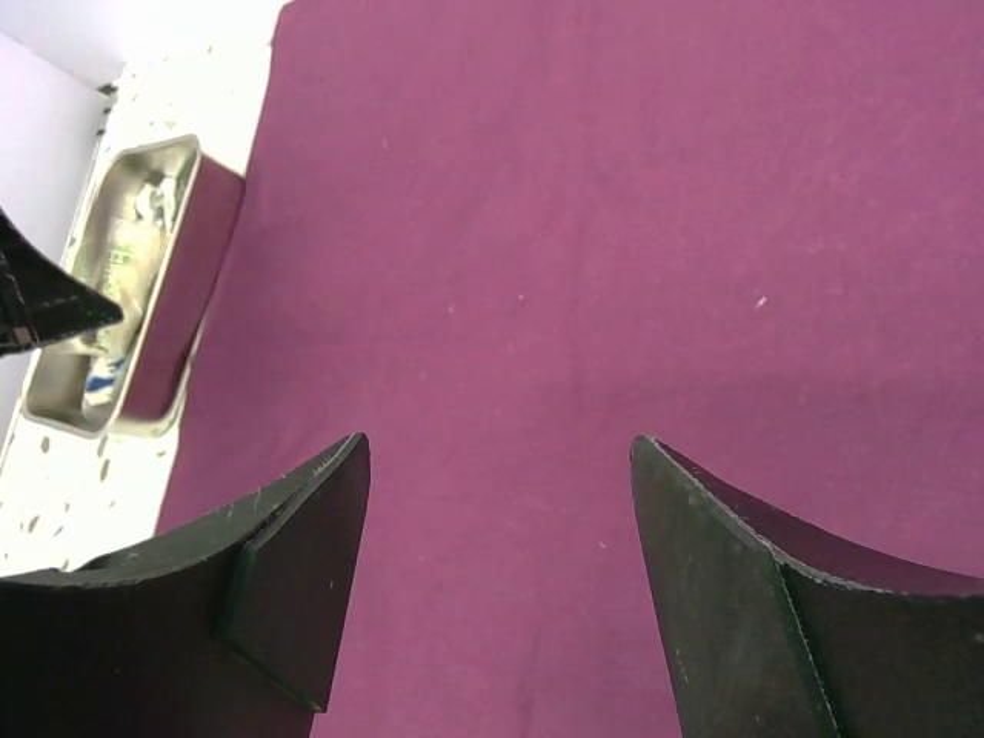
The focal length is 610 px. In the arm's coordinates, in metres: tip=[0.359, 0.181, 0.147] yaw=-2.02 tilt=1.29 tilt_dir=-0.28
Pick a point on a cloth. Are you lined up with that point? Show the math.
Cloth: pixel (545, 231)
Where the gripper would land if lowered vertically: (659, 517)
Error right in the picture: about -0.045 m
Error up in the picture: about 0.151 m
Picture right, in the arm's axes = (cos(yaw), sin(yaw)) = (cos(-2.02), sin(-2.02)) = (-0.434, -0.901)
Picture up, in the arm's axes = (-sin(yaw), cos(yaw)) = (0.901, -0.434)
Move = error right * picture right + error up * picture up = -0.045 * (-0.434, -0.901) + 0.151 * (0.901, -0.434) = (0.156, -0.025) m
New position = tip + move = (0.359, 0.181) + (0.156, -0.025) = (0.515, 0.156) m
Length of the move = sqrt(0.156^2 + (-0.025)^2) = 0.158 m
Lined up (within 0.02 m)? 0.158 >= 0.02, so no
